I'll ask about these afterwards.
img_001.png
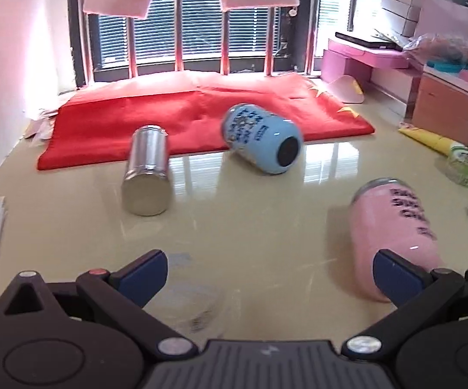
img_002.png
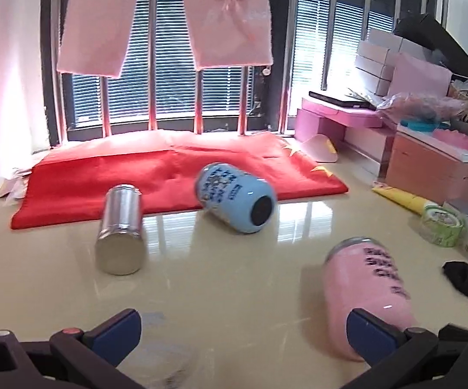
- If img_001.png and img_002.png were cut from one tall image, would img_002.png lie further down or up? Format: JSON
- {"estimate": "up"}
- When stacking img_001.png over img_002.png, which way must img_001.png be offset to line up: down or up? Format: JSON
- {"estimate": "down"}
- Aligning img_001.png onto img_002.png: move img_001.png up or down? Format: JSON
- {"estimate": "down"}
